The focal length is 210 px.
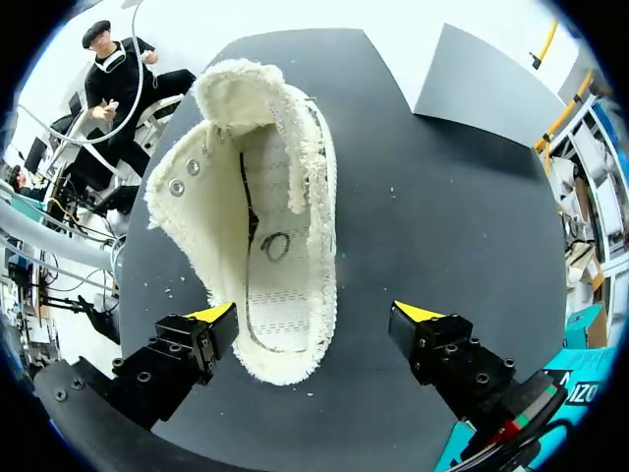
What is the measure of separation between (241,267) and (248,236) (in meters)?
0.028

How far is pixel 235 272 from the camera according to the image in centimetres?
14.2

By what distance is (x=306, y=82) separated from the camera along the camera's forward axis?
0.242 meters

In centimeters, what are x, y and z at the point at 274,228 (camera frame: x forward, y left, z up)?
(16.8, 3.4, 0.4)

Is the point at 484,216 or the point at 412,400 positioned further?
the point at 484,216

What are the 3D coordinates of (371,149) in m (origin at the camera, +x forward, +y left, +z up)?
(0.200, -0.057, 0.088)

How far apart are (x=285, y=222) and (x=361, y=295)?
0.086 m

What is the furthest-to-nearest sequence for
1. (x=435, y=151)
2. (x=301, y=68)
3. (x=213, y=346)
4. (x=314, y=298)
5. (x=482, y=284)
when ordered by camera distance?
(x=301, y=68), (x=435, y=151), (x=482, y=284), (x=314, y=298), (x=213, y=346)

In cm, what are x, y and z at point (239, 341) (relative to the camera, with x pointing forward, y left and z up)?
(11.3, 4.9, -6.8)

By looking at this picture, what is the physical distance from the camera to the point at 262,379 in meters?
0.104

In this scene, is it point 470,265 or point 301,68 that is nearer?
point 470,265

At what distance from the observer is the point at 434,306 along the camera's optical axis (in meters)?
0.154

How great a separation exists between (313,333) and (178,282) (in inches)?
5.70

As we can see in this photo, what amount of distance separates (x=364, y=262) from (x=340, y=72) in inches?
11.21

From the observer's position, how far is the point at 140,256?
17.7 cm

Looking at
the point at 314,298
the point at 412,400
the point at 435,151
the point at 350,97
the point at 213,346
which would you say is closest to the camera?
the point at 213,346

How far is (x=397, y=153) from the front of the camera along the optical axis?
19.8cm

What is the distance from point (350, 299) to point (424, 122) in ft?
0.756

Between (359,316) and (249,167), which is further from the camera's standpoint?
(249,167)

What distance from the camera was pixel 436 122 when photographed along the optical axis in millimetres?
213

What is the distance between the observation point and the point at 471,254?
0.164m

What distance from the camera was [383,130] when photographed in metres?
0.208
